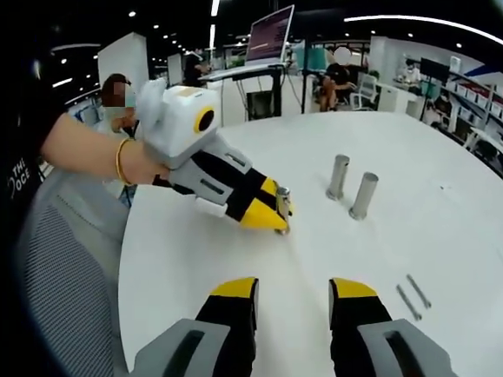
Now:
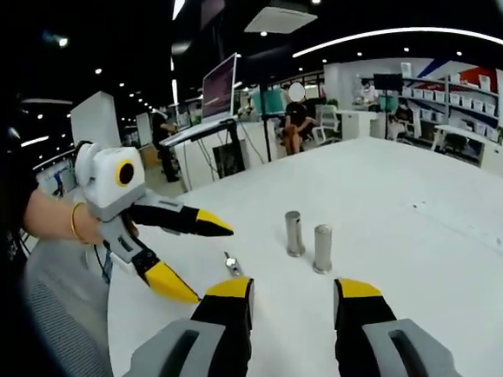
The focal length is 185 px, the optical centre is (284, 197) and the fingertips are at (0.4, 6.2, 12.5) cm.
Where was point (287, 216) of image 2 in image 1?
[337, 158]
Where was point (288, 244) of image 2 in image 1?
[330, 186]
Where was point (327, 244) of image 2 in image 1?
[370, 192]
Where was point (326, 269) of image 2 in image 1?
[361, 216]
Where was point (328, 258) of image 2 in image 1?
[366, 206]
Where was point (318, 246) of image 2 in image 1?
[362, 192]
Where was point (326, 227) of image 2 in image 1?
[374, 175]
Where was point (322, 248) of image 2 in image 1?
[365, 195]
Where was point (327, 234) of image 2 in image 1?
[374, 182]
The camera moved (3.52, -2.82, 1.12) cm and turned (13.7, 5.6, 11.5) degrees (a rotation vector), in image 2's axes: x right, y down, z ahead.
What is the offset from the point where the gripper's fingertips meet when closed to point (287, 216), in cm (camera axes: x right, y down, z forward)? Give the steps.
In image 1: (337, 158)
Lens distortion: too large to triangulate
Depth ~ 22.6 cm
Right of the camera = (x - centre x) * depth / focal length = (287 - 284) * 22.6 / 185 = 0.4 cm
Down from the camera = (y - centre y) * depth / focal length = (216 - 197) * 22.6 / 185 = 2.3 cm
Offset = (right, down, depth) - fingertips = (0.4, 2.3, 22.6) - (0.4, 6.2, 12.5) = (0.0, -3.9, 10.1) cm
Would closing now pinch that exact spot? no
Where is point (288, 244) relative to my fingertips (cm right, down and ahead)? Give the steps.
In image 1: (330, 186)
Lens distortion: small
Without the rotation = (330, 186) rotated by (-13.7, -5.6, -11.5) degrees = (313, 223)
Disparity in x = 313 - 288 = 25 px
Pixels from centre = 313 - 284 = 29 px
Depth = (focal length * move right - pixels from centre * move ahead) / disparity = (185 * 3.52 - 29 * 1.12) / 25 = (651.2 - 32.48) / 25 = 618.72 / 25 = 24.7 cm
Right of the camera = (x - centre x) * depth / focal length = (288 - 284) * 24.7 / 185 = 0.5 cm
Down from the camera = (y - centre y) * depth / focal length = (244 - 197) * 24.7 / 185 = 6.3 cm
Offset = (right, down, depth) - fingertips = (0.5, 6.3, 24.7) - (0.4, 6.2, 12.5) = (0.1, 0.1, 12.2) cm
Would closing now pinch that exact spot? no
